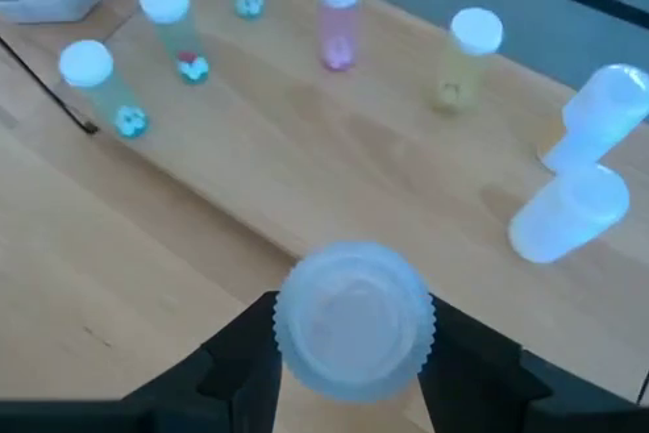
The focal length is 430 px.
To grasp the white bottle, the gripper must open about 0.032 m.
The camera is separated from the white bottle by 0.081 m.
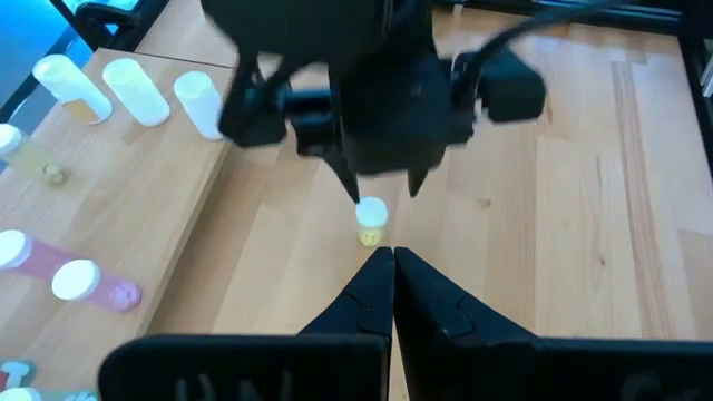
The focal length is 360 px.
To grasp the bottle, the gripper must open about 0.025 m.
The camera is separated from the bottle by 0.301 m.
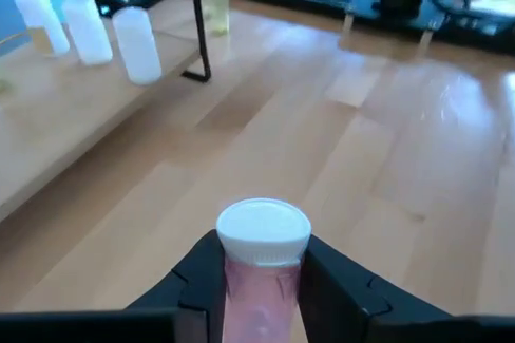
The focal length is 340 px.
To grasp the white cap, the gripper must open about 0.025 m.
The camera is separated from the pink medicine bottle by 0.094 m.
